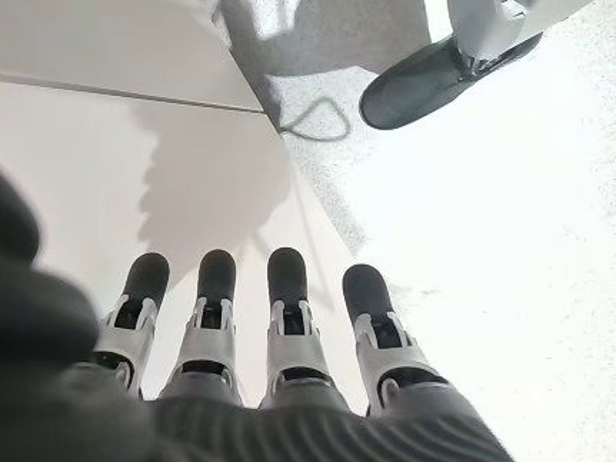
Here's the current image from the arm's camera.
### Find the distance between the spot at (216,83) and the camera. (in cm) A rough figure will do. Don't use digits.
thirty-six centimetres

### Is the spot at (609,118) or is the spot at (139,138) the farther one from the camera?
the spot at (609,118)

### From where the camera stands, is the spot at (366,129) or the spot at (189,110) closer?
the spot at (189,110)

